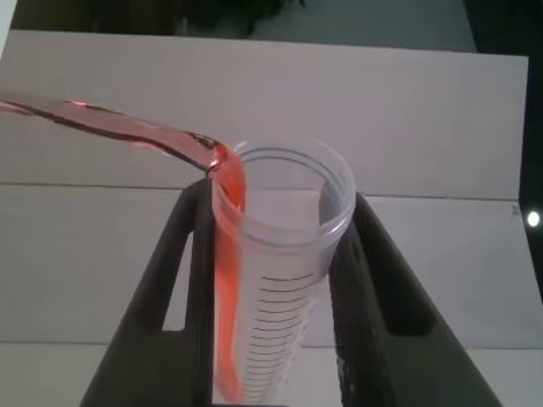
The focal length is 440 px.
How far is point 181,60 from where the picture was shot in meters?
1.132

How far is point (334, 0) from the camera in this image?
10.378ft

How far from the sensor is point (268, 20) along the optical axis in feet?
9.893

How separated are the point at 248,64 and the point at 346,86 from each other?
261mm

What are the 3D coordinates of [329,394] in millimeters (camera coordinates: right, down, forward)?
(122, 409, 933)

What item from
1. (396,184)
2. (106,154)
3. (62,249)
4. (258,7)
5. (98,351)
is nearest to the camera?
(98,351)

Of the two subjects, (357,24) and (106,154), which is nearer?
(106,154)

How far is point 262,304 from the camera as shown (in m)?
0.119

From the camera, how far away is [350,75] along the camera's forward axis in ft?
3.815

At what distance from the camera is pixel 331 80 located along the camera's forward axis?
116.1cm

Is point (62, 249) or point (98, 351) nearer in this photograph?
point (98, 351)

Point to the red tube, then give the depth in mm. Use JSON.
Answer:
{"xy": [268, 284], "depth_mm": 112}

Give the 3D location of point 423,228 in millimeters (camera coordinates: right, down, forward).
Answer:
(402, 67, 1203)

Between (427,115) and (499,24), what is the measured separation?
2.456 metres

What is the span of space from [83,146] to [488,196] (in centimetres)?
108.5

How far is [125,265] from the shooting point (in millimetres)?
1029

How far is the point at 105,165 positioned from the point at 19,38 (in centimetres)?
39.9

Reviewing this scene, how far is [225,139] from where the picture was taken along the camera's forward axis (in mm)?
1142
